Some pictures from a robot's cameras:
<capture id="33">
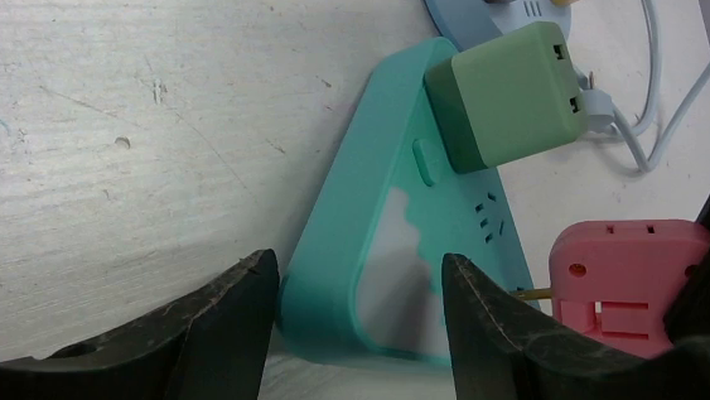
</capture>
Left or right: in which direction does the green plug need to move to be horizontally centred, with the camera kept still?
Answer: left
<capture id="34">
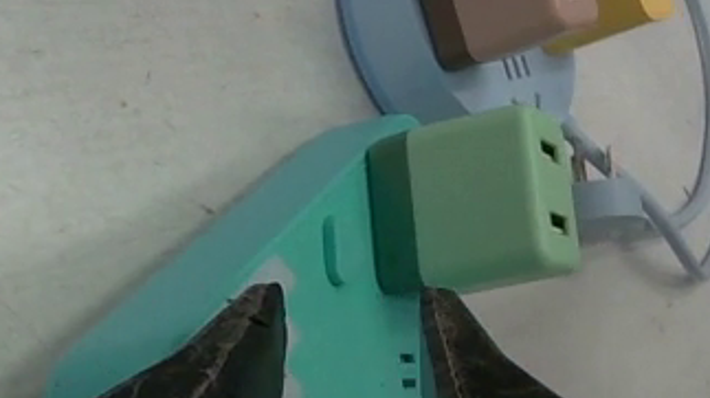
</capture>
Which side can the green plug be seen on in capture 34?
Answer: right
